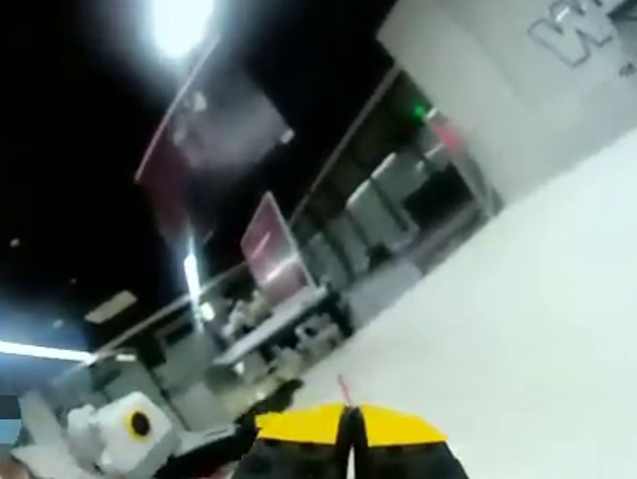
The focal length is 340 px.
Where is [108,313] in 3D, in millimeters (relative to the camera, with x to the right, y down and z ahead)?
(-3374, 1150, 4628)

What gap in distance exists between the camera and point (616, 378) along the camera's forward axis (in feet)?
0.438

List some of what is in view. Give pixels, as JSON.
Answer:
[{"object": "bag", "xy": [341, 384]}]

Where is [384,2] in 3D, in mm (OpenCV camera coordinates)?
(637, -2478, 2882)

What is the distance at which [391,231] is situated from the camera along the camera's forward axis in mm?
4690

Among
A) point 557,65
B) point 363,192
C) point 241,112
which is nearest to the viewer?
point 241,112

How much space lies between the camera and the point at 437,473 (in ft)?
0.201

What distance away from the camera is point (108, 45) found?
1.798 metres

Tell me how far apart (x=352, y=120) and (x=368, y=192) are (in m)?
1.043

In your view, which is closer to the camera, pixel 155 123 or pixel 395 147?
pixel 155 123

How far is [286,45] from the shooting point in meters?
2.886

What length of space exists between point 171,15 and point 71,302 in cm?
417.4

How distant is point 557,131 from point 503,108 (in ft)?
1.794

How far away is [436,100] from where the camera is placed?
306.2 cm

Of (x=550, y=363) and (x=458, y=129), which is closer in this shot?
(x=550, y=363)

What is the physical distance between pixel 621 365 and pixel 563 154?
3079 mm

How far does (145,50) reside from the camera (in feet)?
6.733

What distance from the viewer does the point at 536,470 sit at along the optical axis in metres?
0.124
